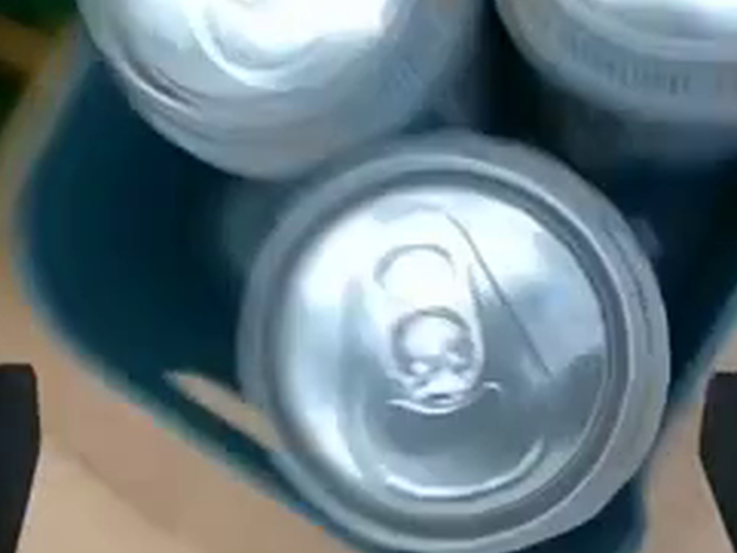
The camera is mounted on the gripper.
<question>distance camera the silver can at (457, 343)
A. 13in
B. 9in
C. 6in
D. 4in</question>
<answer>C. 6in</answer>
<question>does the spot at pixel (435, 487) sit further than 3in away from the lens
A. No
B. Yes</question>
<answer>B. Yes</answer>
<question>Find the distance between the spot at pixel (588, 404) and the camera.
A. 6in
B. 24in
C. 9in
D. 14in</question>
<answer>A. 6in</answer>
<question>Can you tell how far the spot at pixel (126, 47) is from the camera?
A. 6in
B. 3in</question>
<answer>A. 6in</answer>
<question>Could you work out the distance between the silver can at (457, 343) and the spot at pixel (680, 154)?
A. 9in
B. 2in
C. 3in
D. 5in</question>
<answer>C. 3in</answer>
